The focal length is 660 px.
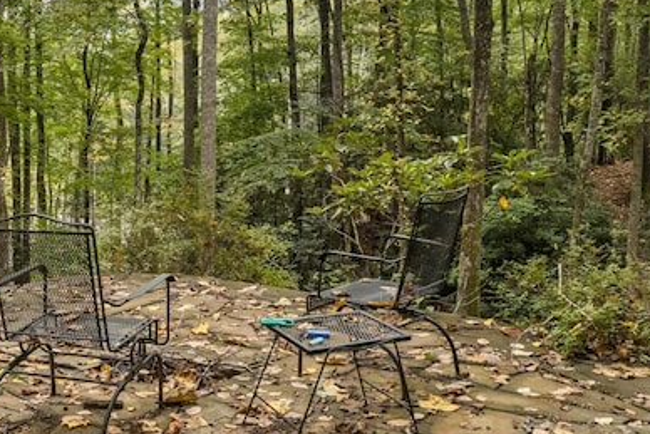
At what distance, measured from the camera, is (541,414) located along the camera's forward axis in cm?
341

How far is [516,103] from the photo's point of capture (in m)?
16.3

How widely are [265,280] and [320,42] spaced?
7501 mm

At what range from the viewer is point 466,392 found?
367cm

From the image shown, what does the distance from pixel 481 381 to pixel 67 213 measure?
752 inches

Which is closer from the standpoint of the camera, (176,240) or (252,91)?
(176,240)

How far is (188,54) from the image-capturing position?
12764 mm

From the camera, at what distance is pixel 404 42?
34.2 feet

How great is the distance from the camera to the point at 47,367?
12.5ft

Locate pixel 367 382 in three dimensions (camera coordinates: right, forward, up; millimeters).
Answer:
(234, 3771, -940)

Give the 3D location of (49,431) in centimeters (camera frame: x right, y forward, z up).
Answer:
(-130, 297, -102)

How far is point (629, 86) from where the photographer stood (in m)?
13.6

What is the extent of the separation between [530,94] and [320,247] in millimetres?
7380

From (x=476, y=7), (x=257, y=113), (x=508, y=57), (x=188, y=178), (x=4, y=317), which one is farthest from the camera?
(x=508, y=57)

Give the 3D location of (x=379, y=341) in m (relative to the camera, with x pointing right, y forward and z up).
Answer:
(0.25, 3.11, -0.58)

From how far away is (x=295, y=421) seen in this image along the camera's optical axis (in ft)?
10.6

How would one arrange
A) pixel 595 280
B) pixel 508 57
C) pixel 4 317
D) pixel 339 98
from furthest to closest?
pixel 508 57 > pixel 339 98 > pixel 595 280 > pixel 4 317

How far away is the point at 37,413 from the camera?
317 cm

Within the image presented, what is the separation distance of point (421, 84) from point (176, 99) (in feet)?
51.2

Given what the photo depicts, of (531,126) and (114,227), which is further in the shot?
(531,126)

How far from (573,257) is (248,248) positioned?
3.17m

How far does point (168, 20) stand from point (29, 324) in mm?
11652

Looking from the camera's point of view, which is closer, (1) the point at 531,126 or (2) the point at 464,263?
(2) the point at 464,263
